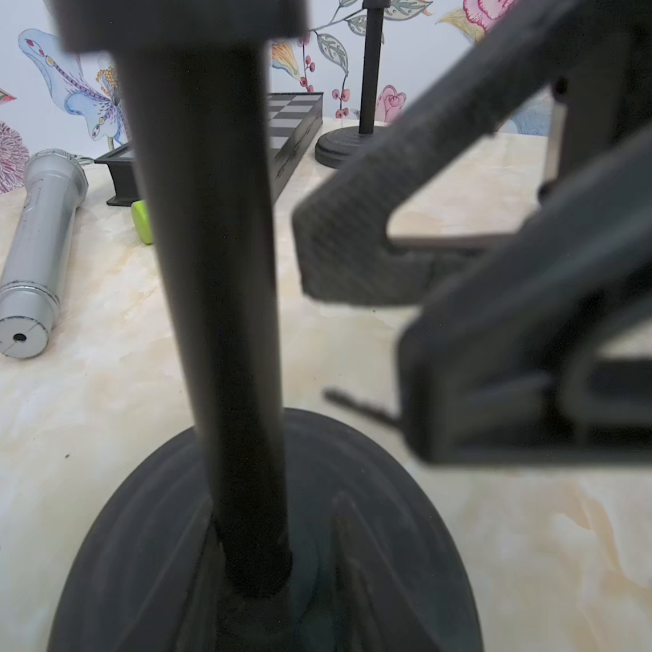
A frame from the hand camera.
(1) Alignment to the black stand pole near 338,143, two components please: lateral and vertical.
[A] 6.7 centimetres to the left; 4.3 centimetres down
[B] 6.7 centimetres to the right; 4.3 centimetres up
[C] 6.7 centimetres to the left; 4.3 centimetres up
[D] 6.7 centimetres to the right; 4.3 centimetres down
Solution: B
